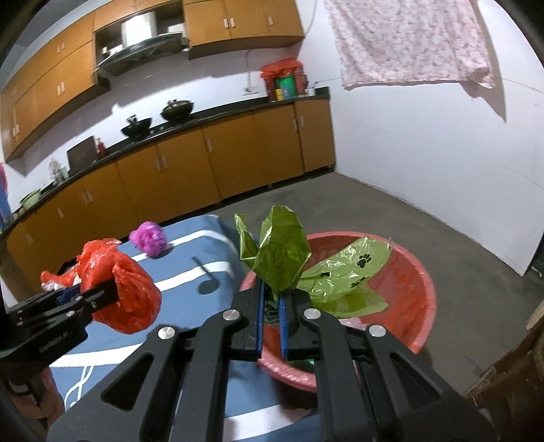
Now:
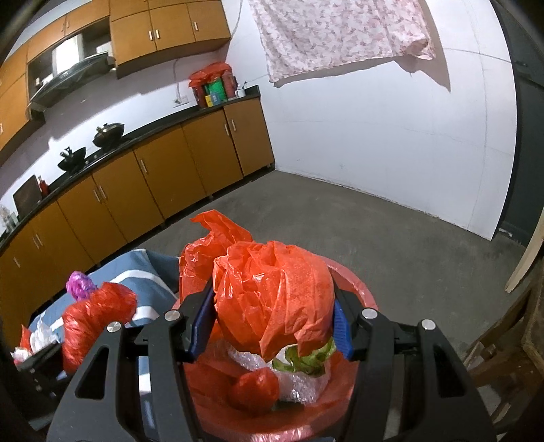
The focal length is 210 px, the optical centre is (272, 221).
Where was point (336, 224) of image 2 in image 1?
[387, 232]
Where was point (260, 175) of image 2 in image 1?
[320, 174]
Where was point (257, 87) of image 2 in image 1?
[327, 88]
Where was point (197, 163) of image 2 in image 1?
[262, 151]
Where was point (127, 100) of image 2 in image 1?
[197, 81]
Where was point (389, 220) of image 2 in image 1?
[436, 238]
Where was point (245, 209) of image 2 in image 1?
[302, 204]
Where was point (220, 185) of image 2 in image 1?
[281, 176]
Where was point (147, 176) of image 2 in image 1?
[212, 156]
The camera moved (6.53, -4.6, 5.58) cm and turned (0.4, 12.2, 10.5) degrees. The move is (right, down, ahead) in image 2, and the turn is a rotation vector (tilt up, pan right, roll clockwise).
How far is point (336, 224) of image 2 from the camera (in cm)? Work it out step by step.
Match in image 1: (387, 232)
Lens distortion: too large to triangulate
Estimated depth ≈ 115.7 cm
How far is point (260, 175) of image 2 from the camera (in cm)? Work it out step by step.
Match in image 1: (320, 174)
Lens distortion: small
Corrected for the turn = (320, 174) rotated by (-0.4, -12.2, -10.5) degrees = (266, 173)
Disparity in x = 266 - 260 = 6 px, too small to triangulate
Estimated depth ≈ 204.2 cm
